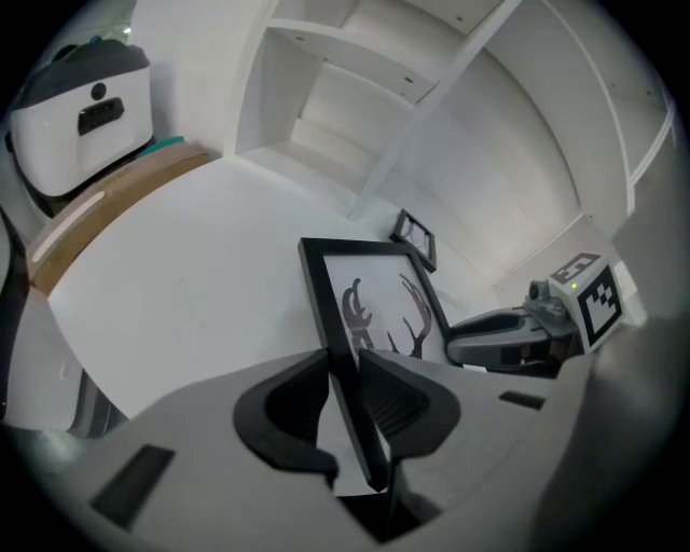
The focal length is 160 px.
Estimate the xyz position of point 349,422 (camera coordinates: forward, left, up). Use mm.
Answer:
(99, -4, -114)

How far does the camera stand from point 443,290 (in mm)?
313

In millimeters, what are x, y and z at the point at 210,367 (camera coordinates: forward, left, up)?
(100, 110, -77)

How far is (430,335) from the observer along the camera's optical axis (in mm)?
155

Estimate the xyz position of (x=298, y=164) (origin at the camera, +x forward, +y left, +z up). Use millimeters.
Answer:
(314, 103, 241)

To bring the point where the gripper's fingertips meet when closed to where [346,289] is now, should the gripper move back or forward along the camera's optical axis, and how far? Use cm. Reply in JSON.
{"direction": "forward", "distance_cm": 2.7}

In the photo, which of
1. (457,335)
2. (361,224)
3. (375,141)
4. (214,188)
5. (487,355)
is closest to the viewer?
(487,355)

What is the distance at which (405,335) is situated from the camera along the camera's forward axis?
0.14m

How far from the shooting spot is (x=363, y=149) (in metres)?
0.38

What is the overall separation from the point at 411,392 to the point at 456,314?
316 millimetres

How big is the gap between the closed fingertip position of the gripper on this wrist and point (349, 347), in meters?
0.01

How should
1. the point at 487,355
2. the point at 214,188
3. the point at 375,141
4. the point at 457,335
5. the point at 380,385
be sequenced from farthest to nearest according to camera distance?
the point at 375,141, the point at 214,188, the point at 457,335, the point at 487,355, the point at 380,385

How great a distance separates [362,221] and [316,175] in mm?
145

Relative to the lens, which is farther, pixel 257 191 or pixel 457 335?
pixel 257 191

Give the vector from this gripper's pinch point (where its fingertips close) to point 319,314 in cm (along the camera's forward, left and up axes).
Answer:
(1.1, 2.7, 2.2)

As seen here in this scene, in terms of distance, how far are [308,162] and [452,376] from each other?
1.449ft

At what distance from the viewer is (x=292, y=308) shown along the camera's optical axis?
161mm

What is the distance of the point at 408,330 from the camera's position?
0.474 feet

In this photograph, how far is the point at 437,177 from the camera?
39.3 centimetres

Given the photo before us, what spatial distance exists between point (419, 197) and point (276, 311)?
1.612ft

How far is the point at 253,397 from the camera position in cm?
4.9

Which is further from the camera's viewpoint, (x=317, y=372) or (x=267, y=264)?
(x=267, y=264)

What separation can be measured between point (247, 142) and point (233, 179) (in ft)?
0.35

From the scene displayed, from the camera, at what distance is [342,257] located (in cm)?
14.6

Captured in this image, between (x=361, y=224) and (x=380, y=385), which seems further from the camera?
(x=361, y=224)

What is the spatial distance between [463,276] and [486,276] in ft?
0.95

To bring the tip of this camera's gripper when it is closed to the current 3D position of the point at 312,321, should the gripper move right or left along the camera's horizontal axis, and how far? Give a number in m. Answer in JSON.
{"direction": "left", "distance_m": 0.041}
